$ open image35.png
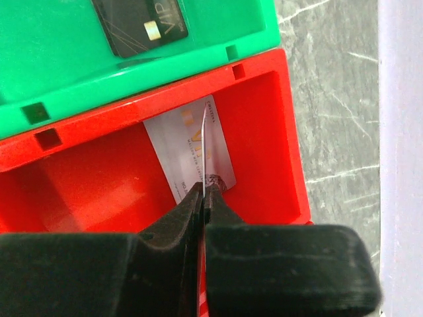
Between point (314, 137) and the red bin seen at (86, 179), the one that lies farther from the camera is point (314, 137).
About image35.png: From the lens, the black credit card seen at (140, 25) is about 17.2cm away.
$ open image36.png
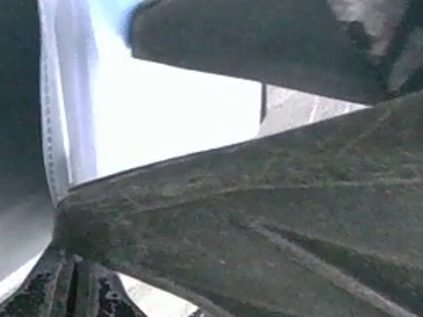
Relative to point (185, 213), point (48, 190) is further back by 6.6cm.
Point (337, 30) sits 16.1cm from the camera.
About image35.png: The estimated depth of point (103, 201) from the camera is 18.2cm.
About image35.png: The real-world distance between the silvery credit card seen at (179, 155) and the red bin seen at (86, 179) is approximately 6.7cm.
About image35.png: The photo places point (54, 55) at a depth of 15.3cm.
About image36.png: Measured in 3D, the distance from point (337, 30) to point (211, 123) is 6.4cm.
